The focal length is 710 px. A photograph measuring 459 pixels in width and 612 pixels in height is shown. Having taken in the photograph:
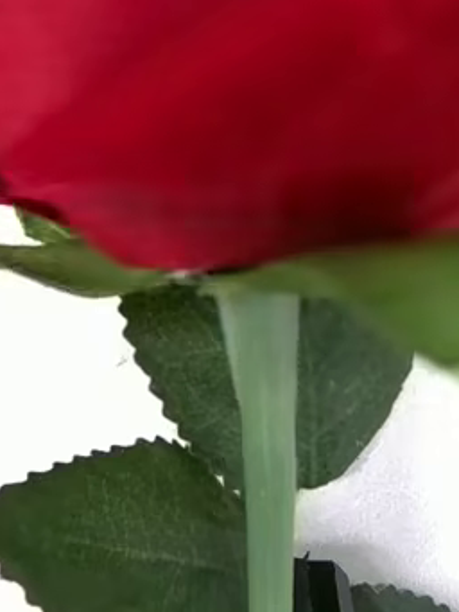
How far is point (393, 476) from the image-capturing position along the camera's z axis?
10.8 centimetres

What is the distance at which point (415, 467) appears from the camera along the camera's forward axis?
4.24 inches

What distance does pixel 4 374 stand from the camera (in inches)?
4.20

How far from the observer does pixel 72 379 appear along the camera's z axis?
103 millimetres
